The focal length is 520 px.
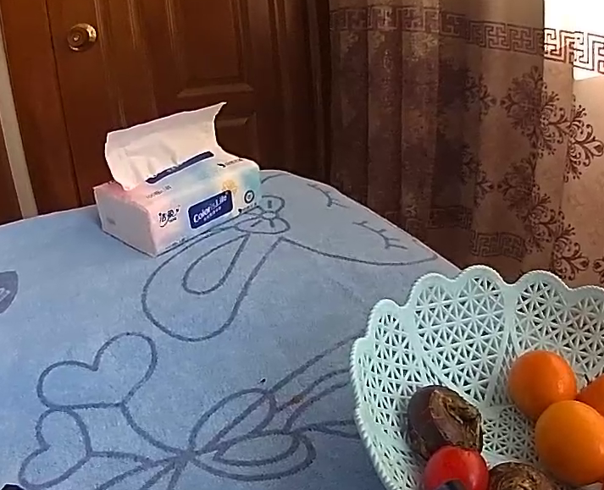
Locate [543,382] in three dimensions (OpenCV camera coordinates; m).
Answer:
(0.124, 0.063, 0.237)

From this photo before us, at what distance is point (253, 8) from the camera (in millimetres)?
1195

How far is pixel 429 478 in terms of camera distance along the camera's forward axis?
186 millimetres

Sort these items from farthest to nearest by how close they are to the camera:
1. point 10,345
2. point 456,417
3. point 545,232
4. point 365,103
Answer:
point 365,103
point 545,232
point 10,345
point 456,417

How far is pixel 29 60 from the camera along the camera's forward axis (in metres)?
1.107

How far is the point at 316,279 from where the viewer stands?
37.1 cm

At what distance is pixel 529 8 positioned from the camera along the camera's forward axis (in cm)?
76.9

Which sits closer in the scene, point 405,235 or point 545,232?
point 405,235

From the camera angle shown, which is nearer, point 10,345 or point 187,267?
point 10,345

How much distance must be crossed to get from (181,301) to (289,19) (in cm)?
106.9

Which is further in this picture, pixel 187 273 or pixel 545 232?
pixel 545 232

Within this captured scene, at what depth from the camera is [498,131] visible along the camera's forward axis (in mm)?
879

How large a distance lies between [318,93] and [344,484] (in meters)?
1.199

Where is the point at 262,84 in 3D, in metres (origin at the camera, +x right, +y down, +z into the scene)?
(-0.090, -0.409, 1.273)

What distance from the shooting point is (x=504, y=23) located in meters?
0.799

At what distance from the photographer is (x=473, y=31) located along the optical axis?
0.851m

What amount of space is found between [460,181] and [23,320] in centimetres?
84.1

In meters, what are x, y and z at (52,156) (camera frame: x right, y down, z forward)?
(-0.623, -0.249, 1.216)

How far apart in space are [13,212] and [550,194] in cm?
120.7

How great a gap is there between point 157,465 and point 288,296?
158 mm

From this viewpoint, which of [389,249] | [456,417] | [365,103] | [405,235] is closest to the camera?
[456,417]

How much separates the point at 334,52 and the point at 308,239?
77.7 cm

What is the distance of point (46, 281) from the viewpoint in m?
0.377
